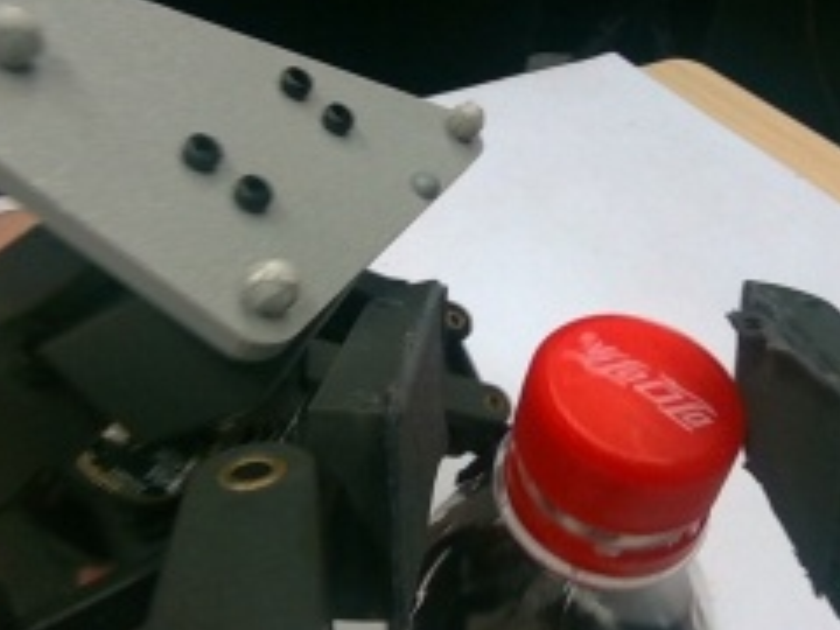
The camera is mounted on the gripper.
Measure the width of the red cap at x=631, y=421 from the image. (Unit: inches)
1.0 in

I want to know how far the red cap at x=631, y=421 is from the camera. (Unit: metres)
0.085 m

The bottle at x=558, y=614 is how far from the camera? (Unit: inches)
4.6 in

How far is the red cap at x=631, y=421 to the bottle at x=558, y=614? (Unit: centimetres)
4.7 cm

